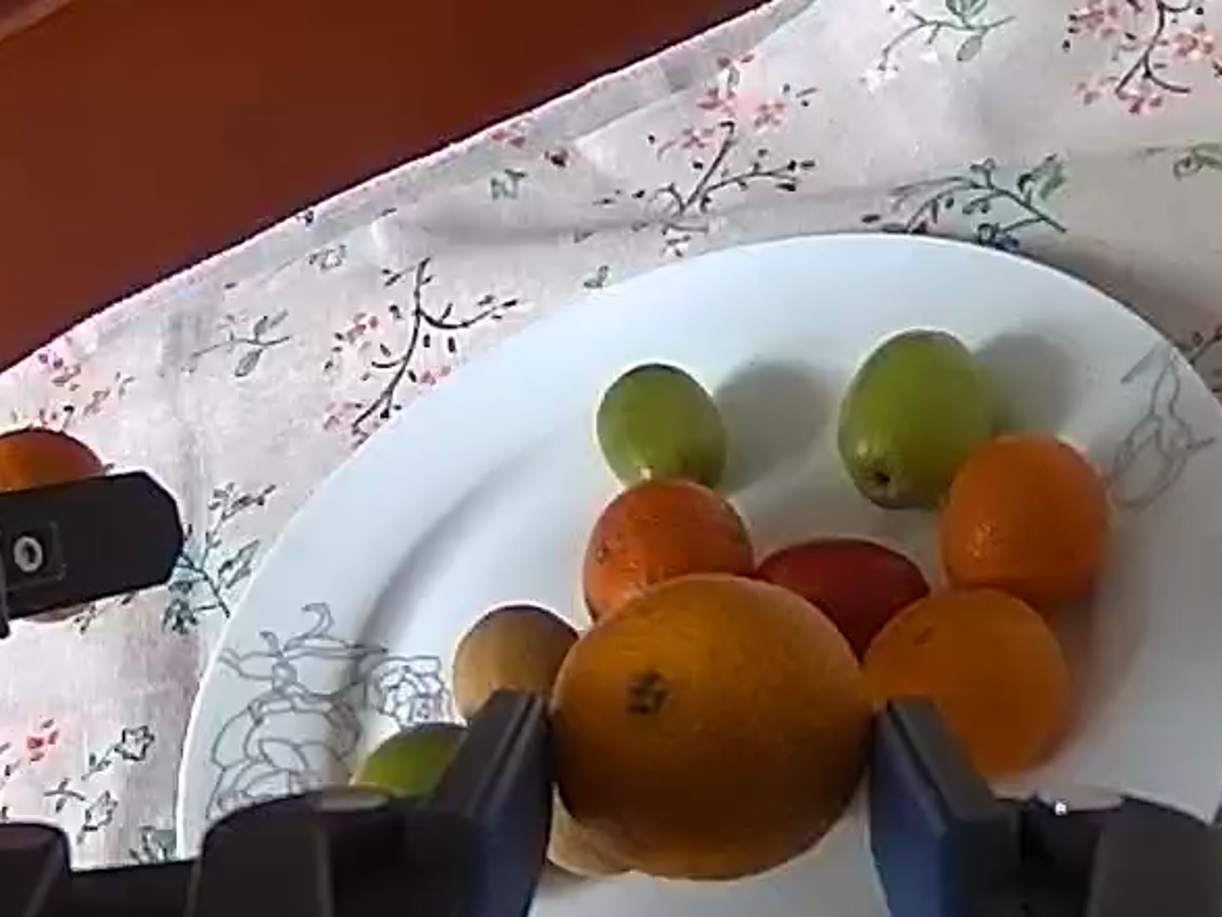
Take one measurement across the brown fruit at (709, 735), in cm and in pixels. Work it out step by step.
True size ≈ 2.8 cm
Endpoints: (709, 574), (709, 878)
Size in pixels = 878 - 574 = 304 px
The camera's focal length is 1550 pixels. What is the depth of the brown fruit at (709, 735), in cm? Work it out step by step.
Distance from the camera = focal length × true size / size in pixels = 1550 × 2.8 / 304 = 14.3 cm
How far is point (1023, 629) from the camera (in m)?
0.232
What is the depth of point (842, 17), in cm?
41.1
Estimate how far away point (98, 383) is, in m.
0.424
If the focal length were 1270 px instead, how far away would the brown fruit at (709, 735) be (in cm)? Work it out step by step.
Distance from the camera = focal length × true size / size in pixels = 1270 × 2.8 / 304 = 11.7 cm
